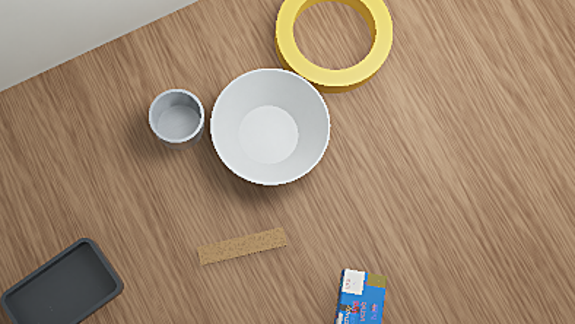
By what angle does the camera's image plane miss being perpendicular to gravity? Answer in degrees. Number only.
11
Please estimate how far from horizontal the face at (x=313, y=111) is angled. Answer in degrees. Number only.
57
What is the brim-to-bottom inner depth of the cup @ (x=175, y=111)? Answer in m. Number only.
0.037
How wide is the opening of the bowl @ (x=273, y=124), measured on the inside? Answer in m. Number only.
0.100
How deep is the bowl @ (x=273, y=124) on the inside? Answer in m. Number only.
0.035
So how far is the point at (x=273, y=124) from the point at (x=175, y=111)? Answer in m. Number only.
0.090
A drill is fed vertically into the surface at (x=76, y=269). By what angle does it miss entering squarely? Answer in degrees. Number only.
0
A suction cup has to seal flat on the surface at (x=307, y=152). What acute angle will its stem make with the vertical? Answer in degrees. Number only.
56
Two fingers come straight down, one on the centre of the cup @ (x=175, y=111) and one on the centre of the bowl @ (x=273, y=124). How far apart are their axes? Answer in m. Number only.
0.081
